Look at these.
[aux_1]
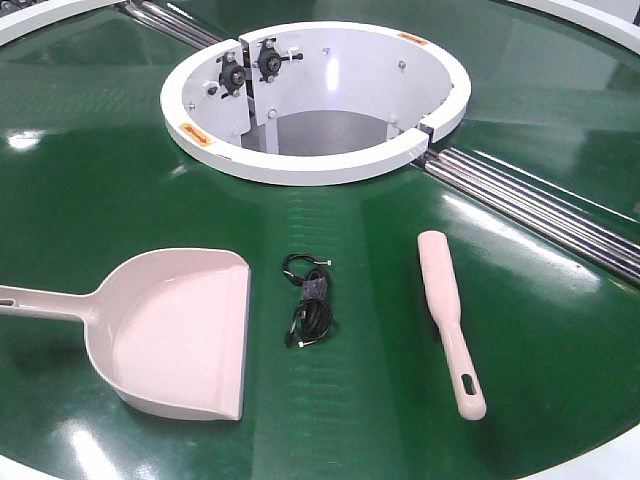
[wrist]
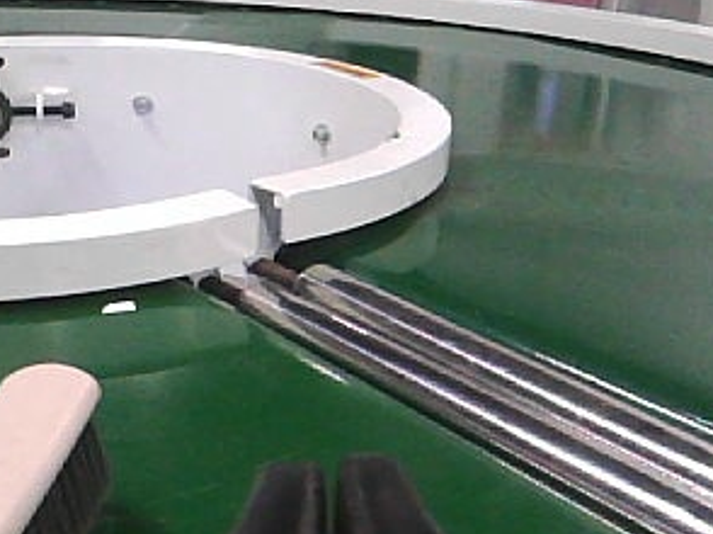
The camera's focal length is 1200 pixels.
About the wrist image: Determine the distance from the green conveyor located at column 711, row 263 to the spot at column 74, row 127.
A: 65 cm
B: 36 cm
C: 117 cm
A
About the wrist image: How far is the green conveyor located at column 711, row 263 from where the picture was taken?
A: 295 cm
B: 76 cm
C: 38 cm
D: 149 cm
B
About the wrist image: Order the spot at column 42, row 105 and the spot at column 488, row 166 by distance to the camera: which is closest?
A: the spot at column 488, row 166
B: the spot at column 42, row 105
A
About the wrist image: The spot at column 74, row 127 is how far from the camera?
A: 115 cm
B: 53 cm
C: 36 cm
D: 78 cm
A
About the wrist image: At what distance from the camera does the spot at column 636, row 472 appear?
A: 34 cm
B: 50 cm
B
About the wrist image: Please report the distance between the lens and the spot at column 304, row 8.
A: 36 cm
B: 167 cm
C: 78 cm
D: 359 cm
B
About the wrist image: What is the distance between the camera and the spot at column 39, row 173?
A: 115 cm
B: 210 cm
A
